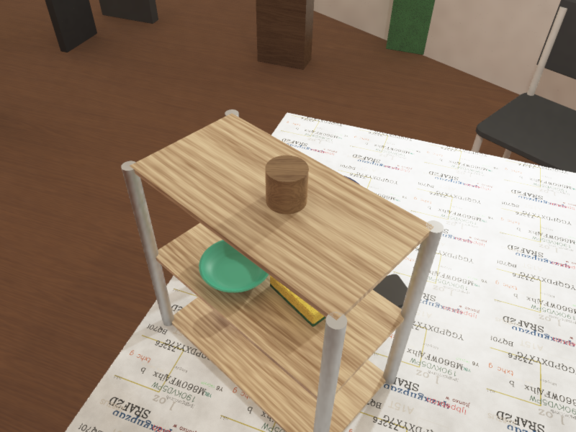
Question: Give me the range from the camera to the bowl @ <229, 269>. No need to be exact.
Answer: 75 cm

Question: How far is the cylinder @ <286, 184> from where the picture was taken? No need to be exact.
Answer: 57 cm

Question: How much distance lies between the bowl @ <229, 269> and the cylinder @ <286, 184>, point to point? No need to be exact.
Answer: 24 cm

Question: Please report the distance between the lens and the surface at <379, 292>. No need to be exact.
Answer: 95 cm

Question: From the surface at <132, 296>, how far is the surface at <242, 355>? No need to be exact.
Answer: 115 cm

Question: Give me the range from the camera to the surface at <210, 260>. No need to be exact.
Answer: 76 cm

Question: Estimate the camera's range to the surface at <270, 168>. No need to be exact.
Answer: 58 cm

